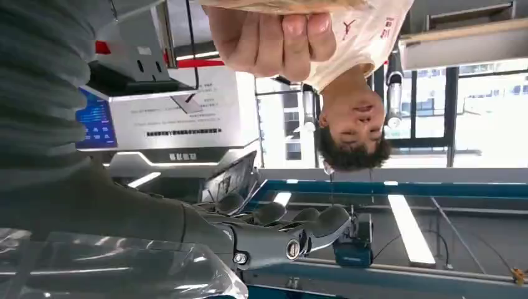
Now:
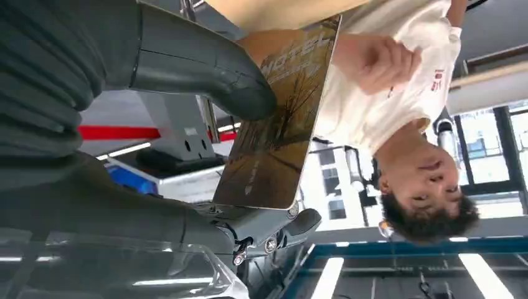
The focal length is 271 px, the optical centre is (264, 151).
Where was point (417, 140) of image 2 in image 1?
[358, 83]
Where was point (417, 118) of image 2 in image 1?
[364, 63]
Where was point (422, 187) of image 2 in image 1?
[352, 125]
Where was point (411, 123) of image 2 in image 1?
[358, 66]
